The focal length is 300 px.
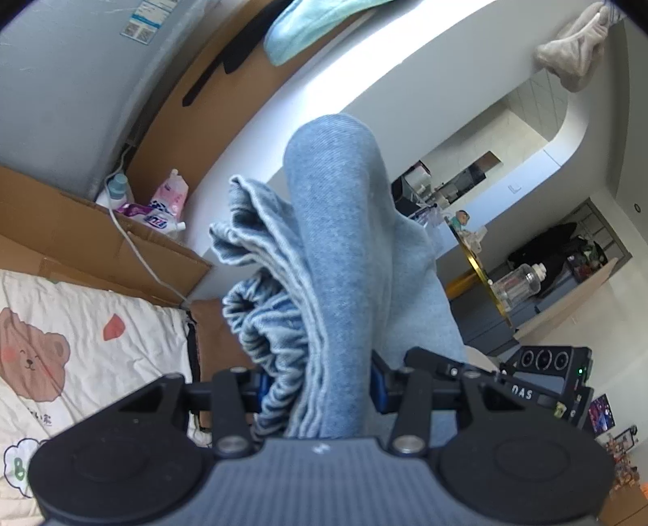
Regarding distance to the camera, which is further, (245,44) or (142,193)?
(142,193)

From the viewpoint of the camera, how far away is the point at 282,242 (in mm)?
113

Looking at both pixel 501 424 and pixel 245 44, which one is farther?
pixel 245 44

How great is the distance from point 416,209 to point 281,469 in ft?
8.955

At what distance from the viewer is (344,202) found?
10.1cm

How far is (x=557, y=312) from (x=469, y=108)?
188.3cm

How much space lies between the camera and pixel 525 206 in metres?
1.764

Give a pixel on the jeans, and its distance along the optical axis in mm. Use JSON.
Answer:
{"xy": [324, 259], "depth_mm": 104}

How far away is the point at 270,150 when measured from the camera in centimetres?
60.4

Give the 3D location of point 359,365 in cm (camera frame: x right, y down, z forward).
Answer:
(1.4, 2.6, 10.7)

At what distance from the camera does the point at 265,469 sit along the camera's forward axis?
2.15 inches

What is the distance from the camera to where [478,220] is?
1.875m

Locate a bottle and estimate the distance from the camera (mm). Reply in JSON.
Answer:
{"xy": [118, 187], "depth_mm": 574}

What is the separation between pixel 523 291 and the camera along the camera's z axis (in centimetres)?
84.7

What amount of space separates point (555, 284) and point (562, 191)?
79.7 cm

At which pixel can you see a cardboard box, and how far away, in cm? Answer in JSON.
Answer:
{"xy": [81, 232], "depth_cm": 53.1}

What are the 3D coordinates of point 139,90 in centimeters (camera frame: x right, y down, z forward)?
(-36.6, -40.8, 43.1)

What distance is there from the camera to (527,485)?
0.042m

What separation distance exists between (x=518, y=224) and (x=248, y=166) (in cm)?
213.0

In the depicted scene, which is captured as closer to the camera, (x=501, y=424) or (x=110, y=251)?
(x=501, y=424)
